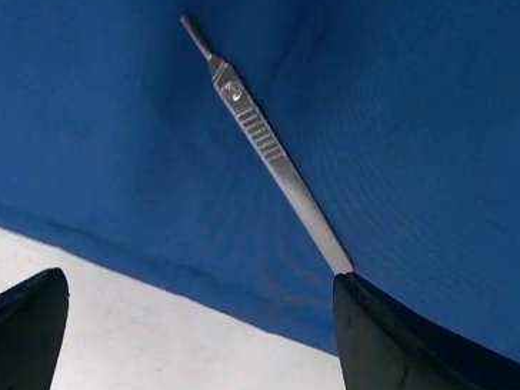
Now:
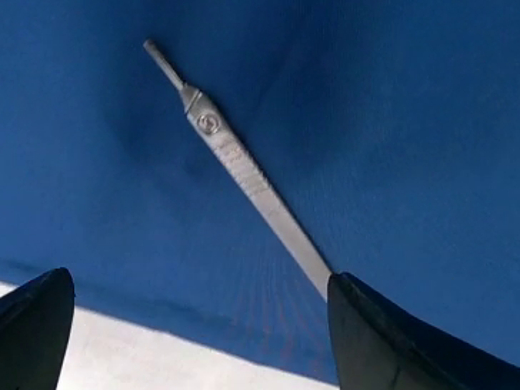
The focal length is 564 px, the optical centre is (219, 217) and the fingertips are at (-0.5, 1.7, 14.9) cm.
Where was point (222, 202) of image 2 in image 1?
[242, 167]
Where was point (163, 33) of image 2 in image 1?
[197, 9]
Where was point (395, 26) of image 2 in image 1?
[393, 8]
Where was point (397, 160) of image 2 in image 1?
[398, 130]
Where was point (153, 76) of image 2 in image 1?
[186, 47]
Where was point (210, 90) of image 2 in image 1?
[234, 61]
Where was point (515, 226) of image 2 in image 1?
[506, 195]
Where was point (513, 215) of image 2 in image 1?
[504, 184]
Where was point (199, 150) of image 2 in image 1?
[223, 117]
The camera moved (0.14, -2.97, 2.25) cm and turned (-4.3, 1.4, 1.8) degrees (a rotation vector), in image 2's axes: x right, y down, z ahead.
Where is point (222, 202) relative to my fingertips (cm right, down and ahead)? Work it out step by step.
In image 1: (242, 167)
Lens distortion: small
Corrected for the turn = (242, 167) rotated by (4.3, -1.4, -1.8) degrees = (226, 124)
Shift in y = 124 - 202 = -78 px
Pixels from centre = 124 - 217 = -93 px
Depth = (focal length · move down - pixels from centre · move ahead) / shift = (564 · (-2.97) - (-93) · 2.25) / (-78) = (-1675.08 - (-209.25)) / (-78) = -1465.83 / (-78) = 18.8 cm
Right of the camera = (x - centre x) · depth / focal length = (222 - 219) · 18.8 / 564 = 0.1 cm
Down from the camera = (y - centre y) · depth / focal length = (202 - 217) · 18.8 / 564 = -0.5 cm
Offset = (right, down, depth) - fingertips = (0.1, -0.5, 18.8) - (-0.5, 1.7, 14.9) = (0.6, -2.2, 3.9) cm
Between the fingers? no
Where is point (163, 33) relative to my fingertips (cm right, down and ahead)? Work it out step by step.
In image 1: (197, 9)
Lens distortion: small
Corrected for the turn = (197, 9) rotated by (4.3, -1.4, -1.8) degrees = (175, -40)
Shift in y = -40 - 33 = -73 px
Pixels from centre = -40 - 217 = -257 px
Depth = (focal length · move down - pixels from centre · move ahead) / shift = (564 · (-2.97) - (-257) · 2.25) / (-73) = (-1675.08 - (-578.25)) / (-73) = -1096.83 / (-73) = 15.0 cm
Right of the camera = (x - centre x) · depth / focal length = (163 - 219) · 15.0 / 564 = -1.5 cm
Down from the camera = (y - centre y) · depth / focal length = (33 - 217) · 15.0 / 564 = -4.9 cm
Offset = (right, down, depth) - fingertips = (-1.5, -4.9, 15.0) - (-0.5, 1.7, 14.9) = (-1.0, -6.6, 0.1) cm
Between the fingers? no
